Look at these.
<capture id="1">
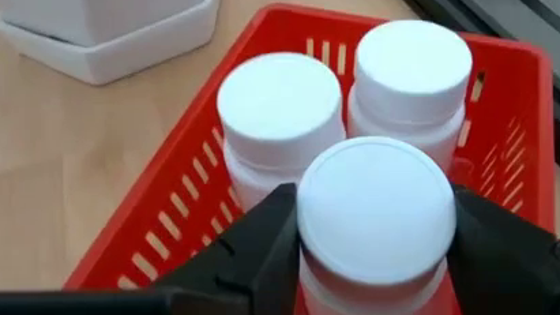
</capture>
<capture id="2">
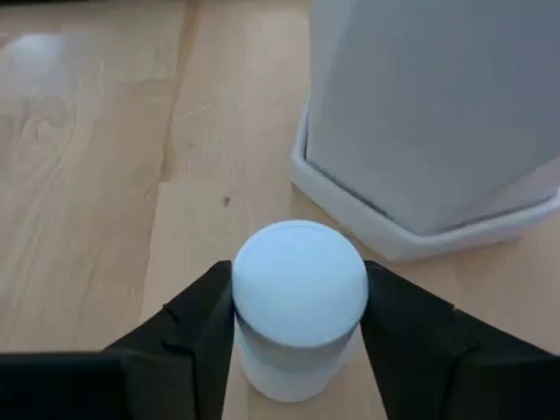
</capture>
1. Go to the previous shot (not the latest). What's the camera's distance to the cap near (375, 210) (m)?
0.092 meters
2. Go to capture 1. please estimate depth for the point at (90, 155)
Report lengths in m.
0.216 meters
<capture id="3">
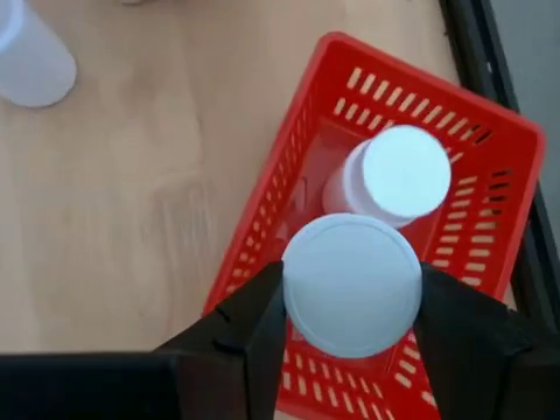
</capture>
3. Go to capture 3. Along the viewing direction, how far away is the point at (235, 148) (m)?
0.207 meters
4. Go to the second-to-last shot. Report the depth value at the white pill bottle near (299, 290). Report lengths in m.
0.094 meters
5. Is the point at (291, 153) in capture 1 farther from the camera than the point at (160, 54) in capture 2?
no
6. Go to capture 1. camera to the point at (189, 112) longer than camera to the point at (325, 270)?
yes
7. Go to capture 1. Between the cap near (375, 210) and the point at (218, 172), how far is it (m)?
0.081 meters
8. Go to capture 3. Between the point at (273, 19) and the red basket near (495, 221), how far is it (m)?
0.162 meters
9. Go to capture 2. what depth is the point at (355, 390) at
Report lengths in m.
0.144 meters
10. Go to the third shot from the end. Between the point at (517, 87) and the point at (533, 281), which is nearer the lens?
the point at (533, 281)
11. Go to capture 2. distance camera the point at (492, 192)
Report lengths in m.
0.123 meters
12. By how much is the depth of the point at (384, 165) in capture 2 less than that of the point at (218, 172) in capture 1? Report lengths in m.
0.023 meters
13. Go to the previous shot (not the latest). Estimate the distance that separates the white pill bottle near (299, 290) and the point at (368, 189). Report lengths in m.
0.075 meters
